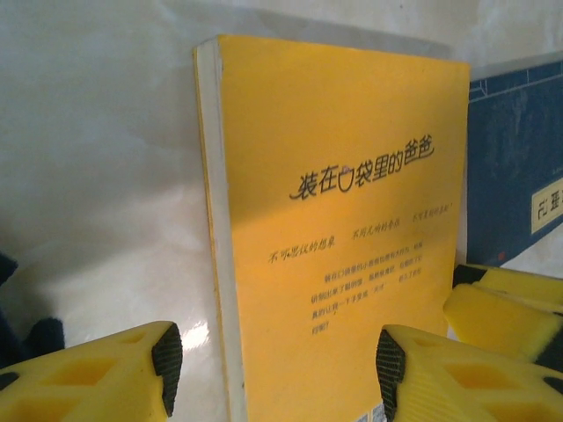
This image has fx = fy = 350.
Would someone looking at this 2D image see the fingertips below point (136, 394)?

no

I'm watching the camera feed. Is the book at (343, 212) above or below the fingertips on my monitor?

above

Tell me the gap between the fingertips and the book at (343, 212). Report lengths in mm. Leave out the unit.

66

